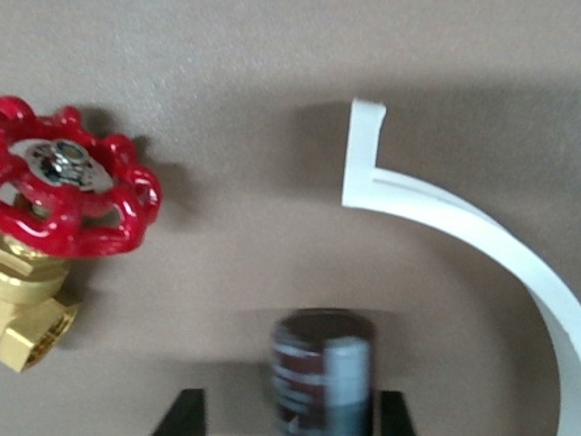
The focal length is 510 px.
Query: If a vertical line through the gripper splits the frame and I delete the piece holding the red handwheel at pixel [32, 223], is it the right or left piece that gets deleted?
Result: left
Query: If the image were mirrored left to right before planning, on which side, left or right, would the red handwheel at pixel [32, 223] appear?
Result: right
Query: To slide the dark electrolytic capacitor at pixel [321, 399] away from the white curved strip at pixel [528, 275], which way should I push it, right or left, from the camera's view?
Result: left
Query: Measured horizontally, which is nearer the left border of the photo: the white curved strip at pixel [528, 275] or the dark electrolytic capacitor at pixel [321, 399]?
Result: the dark electrolytic capacitor
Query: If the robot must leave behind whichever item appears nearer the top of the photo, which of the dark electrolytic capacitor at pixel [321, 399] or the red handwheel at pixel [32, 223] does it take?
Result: the dark electrolytic capacitor
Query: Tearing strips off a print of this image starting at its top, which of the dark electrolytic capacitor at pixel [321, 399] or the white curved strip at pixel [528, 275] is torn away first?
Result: the white curved strip
